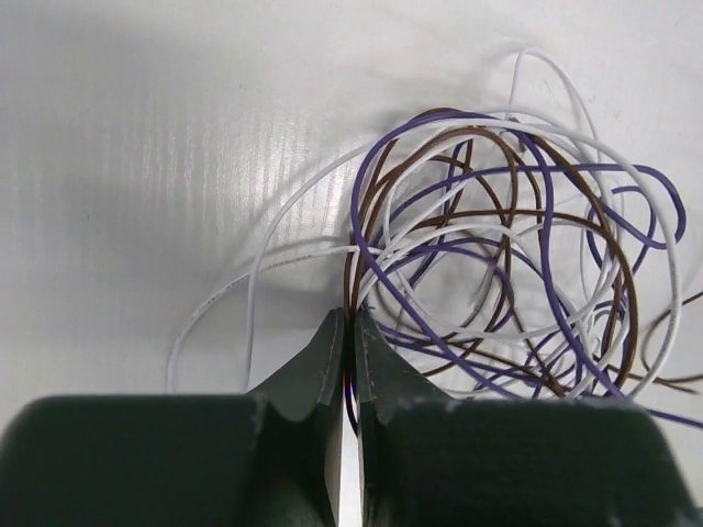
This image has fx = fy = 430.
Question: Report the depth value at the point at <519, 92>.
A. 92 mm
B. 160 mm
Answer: B

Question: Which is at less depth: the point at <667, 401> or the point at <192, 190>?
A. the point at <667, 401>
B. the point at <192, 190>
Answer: B

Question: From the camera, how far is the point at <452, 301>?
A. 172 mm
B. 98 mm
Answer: A

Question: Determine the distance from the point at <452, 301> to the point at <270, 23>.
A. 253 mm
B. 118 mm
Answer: B

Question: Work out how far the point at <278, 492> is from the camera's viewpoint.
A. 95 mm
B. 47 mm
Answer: B

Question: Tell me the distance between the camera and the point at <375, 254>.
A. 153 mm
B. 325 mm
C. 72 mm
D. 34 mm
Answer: A

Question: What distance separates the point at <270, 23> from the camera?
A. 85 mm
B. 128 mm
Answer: B

